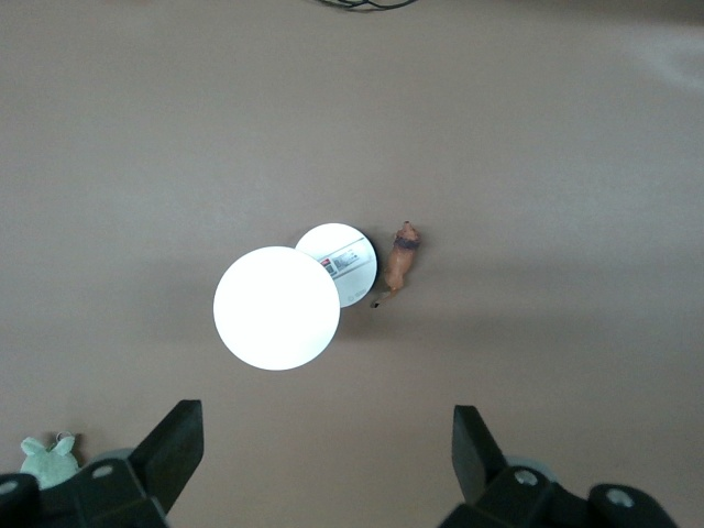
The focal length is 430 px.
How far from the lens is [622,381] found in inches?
25.00

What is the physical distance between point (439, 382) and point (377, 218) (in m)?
0.259

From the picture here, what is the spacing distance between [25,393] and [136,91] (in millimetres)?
473

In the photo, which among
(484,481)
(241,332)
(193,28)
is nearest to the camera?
(484,481)

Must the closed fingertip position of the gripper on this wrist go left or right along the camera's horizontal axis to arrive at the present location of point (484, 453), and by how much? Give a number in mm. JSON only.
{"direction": "right", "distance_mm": 46}

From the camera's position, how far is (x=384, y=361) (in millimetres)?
631

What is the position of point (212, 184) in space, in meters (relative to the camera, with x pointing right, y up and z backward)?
(-0.205, 0.121, -0.610)

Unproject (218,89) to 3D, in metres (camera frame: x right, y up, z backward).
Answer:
(-0.195, 0.254, -0.602)

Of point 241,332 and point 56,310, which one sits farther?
point 56,310

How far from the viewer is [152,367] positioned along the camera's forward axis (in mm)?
629

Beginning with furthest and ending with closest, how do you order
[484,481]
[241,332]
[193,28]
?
[193,28] > [241,332] > [484,481]

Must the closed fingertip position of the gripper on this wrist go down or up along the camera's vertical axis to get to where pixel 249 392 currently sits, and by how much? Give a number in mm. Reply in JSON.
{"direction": "down", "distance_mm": 121}

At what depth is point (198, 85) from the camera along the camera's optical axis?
60.1 cm

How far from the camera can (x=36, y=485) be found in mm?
103

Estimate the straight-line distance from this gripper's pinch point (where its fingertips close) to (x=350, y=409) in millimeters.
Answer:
494

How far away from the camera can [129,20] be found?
1.945 feet

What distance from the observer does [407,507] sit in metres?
0.646

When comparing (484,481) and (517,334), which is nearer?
(484,481)

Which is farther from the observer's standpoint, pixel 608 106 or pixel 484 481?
pixel 608 106

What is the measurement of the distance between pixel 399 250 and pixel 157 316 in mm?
366

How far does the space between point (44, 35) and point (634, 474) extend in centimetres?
107.3

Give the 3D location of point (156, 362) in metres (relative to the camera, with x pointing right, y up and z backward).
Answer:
(-0.294, -0.139, -0.628)

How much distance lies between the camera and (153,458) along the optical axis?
0.376 feet

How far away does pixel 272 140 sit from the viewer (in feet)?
1.991

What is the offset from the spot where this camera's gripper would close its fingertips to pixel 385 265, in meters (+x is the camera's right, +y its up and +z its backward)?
(0.054, 0.067, -0.458)

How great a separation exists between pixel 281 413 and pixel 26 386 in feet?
1.246

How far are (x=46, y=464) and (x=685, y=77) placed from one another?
1.063 meters
